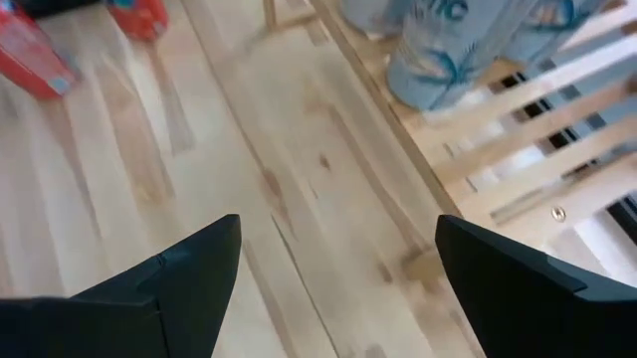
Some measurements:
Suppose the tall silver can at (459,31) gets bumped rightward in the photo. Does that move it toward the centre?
no

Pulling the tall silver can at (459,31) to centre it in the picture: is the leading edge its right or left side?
left

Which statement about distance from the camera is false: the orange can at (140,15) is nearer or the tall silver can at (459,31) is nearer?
the orange can is nearer

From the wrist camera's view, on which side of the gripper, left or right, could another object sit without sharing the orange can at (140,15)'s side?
right

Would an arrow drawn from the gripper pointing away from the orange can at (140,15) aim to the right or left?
right

